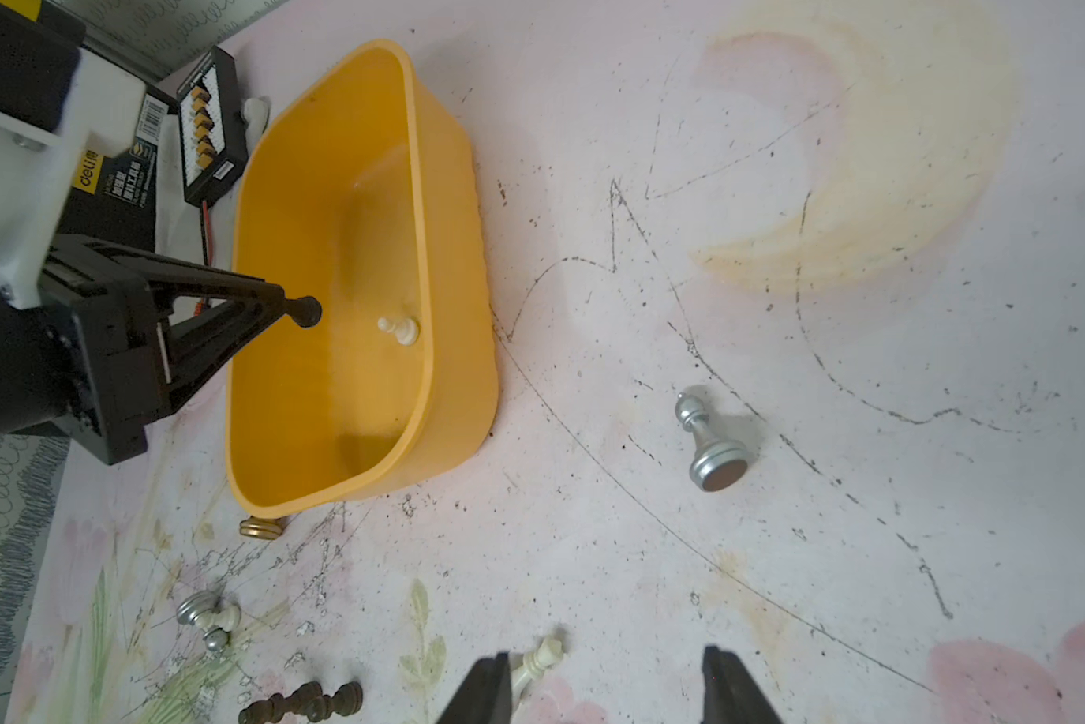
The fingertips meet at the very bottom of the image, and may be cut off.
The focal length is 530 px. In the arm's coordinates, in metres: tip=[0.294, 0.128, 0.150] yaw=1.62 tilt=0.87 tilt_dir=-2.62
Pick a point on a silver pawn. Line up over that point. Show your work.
Silver pawn: pixel (709, 444)
Spot straight below the gripper: (761, 609)
Offset right in the image: about -0.011 m
Offset up in the image: about 0.060 m
Image right, in the arm's axes = (cos(yaw), sin(yaw)) = (cos(1.62), sin(1.62)) = (-0.049, 0.999)
Image up, in the arm's axes = (-sin(yaw), cos(yaw)) = (-0.999, -0.049)
Move = offset right * image right + offset up * image up = -0.011 * (-0.049, 0.999) + 0.060 * (-0.999, -0.049) = (-0.059, -0.014) m
Goal = tip + move = (0.294, 0.128) + (-0.059, -0.014) = (0.235, 0.114) m
Length of the move = sqrt((-0.059)^2 + (-0.014)^2) = 0.061 m
Lined up before moving (within 0.02 m)? 0.061 >= 0.02, so no
